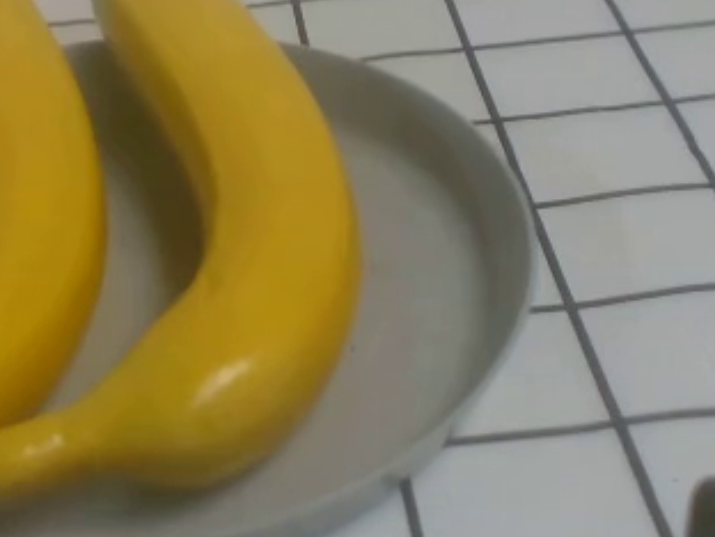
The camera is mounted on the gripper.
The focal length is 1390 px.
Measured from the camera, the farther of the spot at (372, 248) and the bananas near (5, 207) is the spot at (372, 248).
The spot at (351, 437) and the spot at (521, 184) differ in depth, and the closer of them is the spot at (351, 437).
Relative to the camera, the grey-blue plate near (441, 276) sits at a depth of 34.8 cm.
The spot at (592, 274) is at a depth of 35.2 cm.
